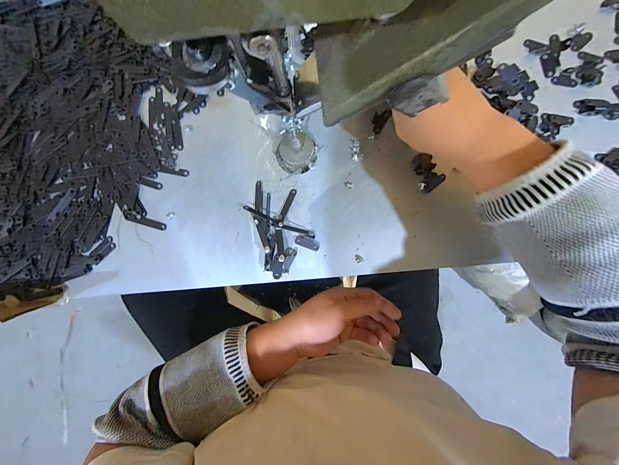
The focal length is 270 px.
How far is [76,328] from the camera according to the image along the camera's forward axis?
119.2 cm

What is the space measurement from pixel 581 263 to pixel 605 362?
7.6 centimetres

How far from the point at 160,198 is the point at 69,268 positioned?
0.139 meters

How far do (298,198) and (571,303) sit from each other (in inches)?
10.27

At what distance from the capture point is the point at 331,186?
31.5cm

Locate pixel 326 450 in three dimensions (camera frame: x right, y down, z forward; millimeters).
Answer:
(15, 191, 233)

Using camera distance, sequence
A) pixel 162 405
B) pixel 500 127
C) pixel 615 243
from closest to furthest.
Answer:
pixel 615 243, pixel 500 127, pixel 162 405

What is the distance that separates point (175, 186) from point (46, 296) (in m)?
0.206

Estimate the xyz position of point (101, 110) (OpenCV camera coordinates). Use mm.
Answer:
(-258, -151, 329)

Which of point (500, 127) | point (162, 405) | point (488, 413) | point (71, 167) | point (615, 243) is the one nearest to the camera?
point (615, 243)

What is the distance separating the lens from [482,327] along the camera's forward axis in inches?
41.98

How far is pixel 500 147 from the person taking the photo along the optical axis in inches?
8.13

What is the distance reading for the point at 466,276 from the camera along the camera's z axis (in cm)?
110.1

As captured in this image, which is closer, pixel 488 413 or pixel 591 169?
pixel 591 169

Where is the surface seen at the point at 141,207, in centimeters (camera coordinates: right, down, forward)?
(-20.5, -3.0, 32.5)

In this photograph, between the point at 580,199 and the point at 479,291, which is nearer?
the point at 580,199

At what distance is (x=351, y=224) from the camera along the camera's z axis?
31.4 centimetres

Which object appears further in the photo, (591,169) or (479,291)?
(479,291)

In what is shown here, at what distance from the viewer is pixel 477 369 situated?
3.478 ft

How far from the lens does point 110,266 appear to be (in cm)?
32.4

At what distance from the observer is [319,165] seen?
31.8 cm

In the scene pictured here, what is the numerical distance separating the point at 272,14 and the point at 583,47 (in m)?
0.439

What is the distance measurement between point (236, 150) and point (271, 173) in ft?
0.169
